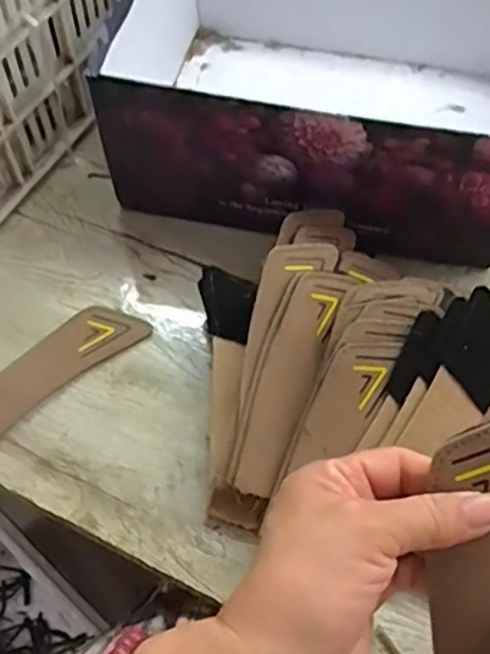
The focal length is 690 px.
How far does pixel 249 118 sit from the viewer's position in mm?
467

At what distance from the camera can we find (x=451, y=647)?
0.265 meters

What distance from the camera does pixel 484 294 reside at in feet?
1.353

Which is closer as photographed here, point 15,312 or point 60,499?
point 60,499

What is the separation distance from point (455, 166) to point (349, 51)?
0.301 m

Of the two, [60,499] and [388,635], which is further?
[60,499]

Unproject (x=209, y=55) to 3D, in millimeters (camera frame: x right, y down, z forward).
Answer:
(-34, -263, 695)

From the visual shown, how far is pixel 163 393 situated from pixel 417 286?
0.183m

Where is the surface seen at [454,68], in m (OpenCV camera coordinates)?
(0.204, -0.250, 0.682)

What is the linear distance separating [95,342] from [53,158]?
0.197 m

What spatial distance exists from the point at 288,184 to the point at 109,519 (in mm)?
261

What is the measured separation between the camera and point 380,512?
0.246 m

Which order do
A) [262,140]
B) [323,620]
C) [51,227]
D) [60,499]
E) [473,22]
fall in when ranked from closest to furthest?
1. [323,620]
2. [60,499]
3. [262,140]
4. [51,227]
5. [473,22]

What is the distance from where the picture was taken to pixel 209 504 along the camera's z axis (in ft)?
1.354

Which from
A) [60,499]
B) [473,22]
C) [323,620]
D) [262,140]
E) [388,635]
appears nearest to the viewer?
[323,620]

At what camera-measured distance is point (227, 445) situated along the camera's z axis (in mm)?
407

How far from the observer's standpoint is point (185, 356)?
0.487m

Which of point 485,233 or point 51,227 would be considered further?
point 51,227

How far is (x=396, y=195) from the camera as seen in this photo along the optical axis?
0.491 meters

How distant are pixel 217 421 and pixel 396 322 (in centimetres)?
12.7

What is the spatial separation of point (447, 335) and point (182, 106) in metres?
0.235

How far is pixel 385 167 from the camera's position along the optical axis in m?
0.471

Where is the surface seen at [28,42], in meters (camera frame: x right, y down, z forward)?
(-0.159, -0.209, 0.534)
